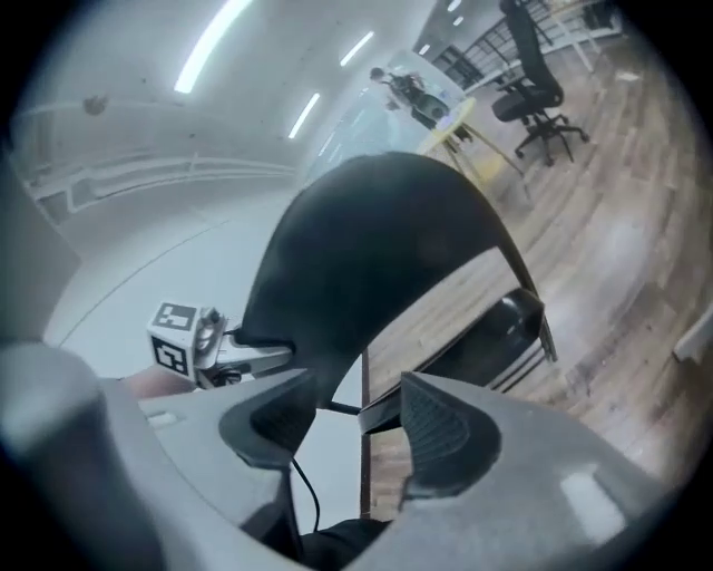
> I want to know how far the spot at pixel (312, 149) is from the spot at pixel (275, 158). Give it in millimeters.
1069 mm
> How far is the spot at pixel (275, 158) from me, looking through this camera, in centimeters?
372.5 cm
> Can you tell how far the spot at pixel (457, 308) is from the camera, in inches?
39.7 in
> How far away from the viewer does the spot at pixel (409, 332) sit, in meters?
1.281 m
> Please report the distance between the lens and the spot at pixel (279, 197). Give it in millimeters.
3049 mm
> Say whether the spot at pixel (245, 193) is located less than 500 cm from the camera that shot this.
yes
